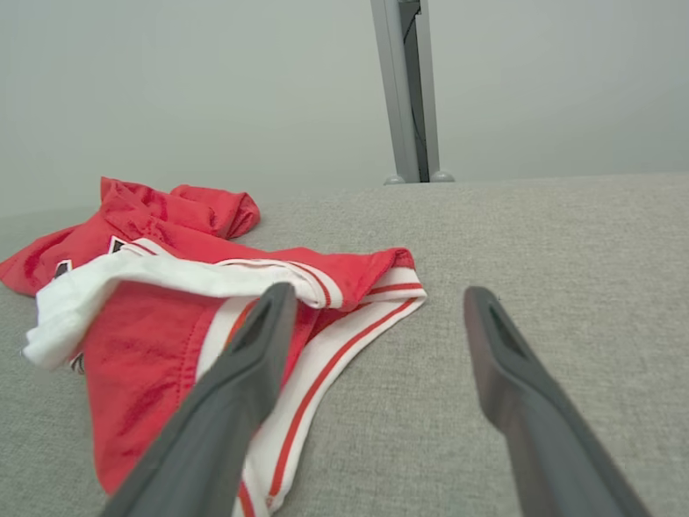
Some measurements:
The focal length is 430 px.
point column 482, row 455 z-depth (centimeters) = 16
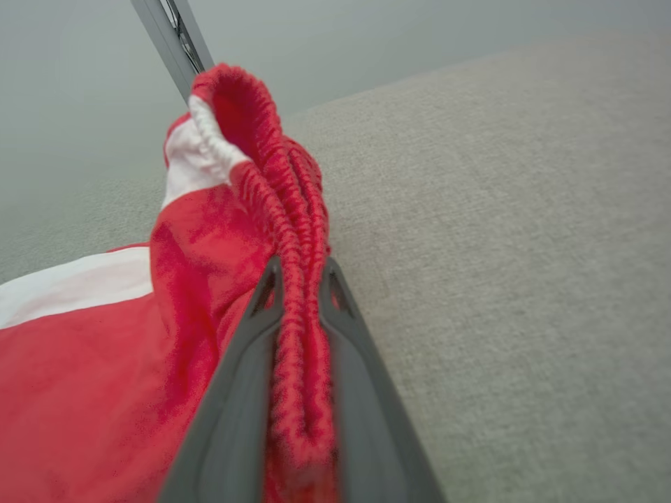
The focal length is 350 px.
point column 249, row 258 z-depth (centimeters) = 11
